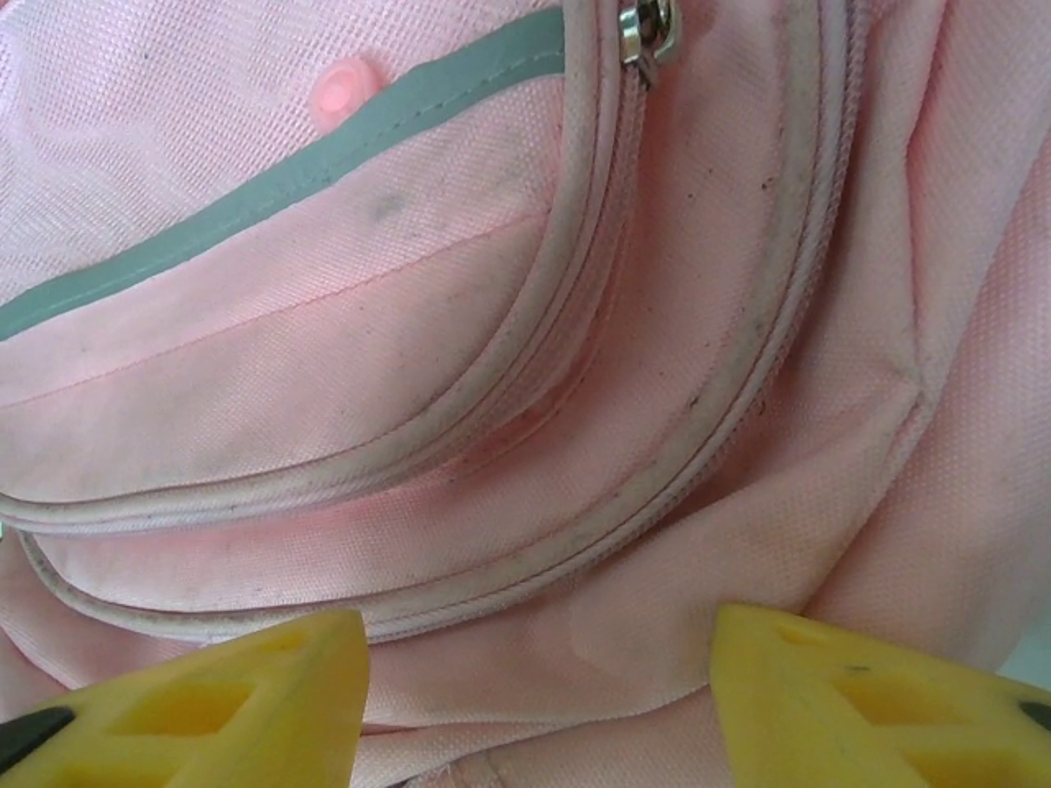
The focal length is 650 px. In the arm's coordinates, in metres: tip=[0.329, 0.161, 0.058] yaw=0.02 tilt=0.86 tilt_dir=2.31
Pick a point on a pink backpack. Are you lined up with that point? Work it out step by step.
Pink backpack: at (531, 332)
Spot straight below the gripper: (577, 628)
Offset right in the picture ≈ 0.003 m
Offset up in the picture ≈ 0.044 m
Picture right, in the arm's axes = (cos(yaw), sin(yaw)) = (cos(0.02), sin(0.02)) = (1.000, 0.020)
Picture up, in the arm's axes = (-sin(yaw), cos(yaw)) = (-0.020, 1.000)
Move = offset right * picture right + offset up * picture up = 0.003 * (1.000, 0.020) + 0.044 * (-0.020, 1.000) = (0.002, 0.044) m
Target = tip + move = (0.329, 0.161) + (0.002, 0.044) = (0.331, 0.205) m
Distance to move = sqrt(0.002^2 + 0.044^2) = 0.044 m
Lined up (within 0.02 m)? 0.044 >= 0.02, so no
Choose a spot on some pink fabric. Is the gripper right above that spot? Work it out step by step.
Pink fabric: at (874, 499)
Spot straight below the gripper: (577, 628)
Offset right in the picture ≈ 0.042 m
Offset up in the picture ≈ 0.020 m
Picture right, in the arm's axes = (cos(yaw), sin(yaw)) = (cos(0.02), sin(0.02)) = (1.000, 0.020)
Picture up, in the arm's axes = (-sin(yaw), cos(yaw)) = (-0.020, 1.000)
Move = offset right * picture right + offset up * picture up = 0.042 * (1.000, 0.020) + 0.020 * (-0.020, 1.000) = (0.042, 0.021) m
Target = tip + move = (0.329, 0.161) + (0.042, 0.021) = (0.371, 0.182) m
Distance to move = sqrt(0.042^2 + 0.021^2) = 0.047 m
Lined up (within 0.02 m)? 0.047 >= 0.02, so no
